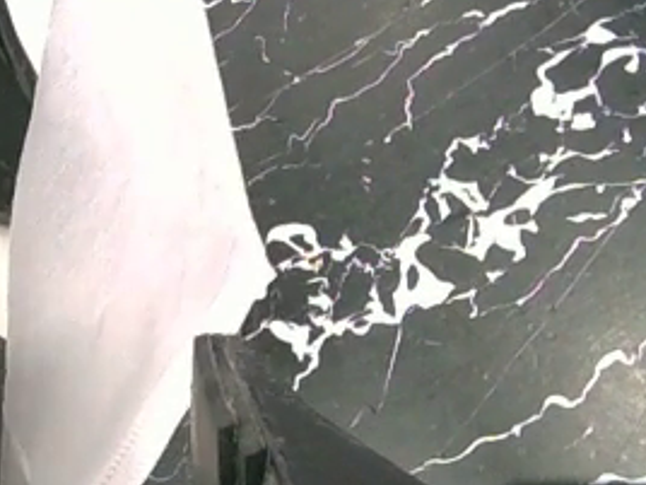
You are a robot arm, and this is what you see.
**Question:** Give me the depth of point (x=362, y=37). No need to be exact.
**Answer:** Roughly 39 centimeters from the viewpoint.

**Question:** Give me the depth of point (x=620, y=440). No need to be exact.
**Answer:** Roughly 33 centimeters from the viewpoint.

**Question:** Give me the depth of point (x=606, y=290). No need to be exact.
**Answer:** Roughly 34 centimeters from the viewpoint.

**Question:** Give me the depth of point (x=582, y=85). No need to be exact.
**Answer:** Roughly 37 centimeters from the viewpoint.

**Question:** Give me the depth of point (x=345, y=447). No need to be exact.
**Answer:** Roughly 10 centimeters from the viewpoint.

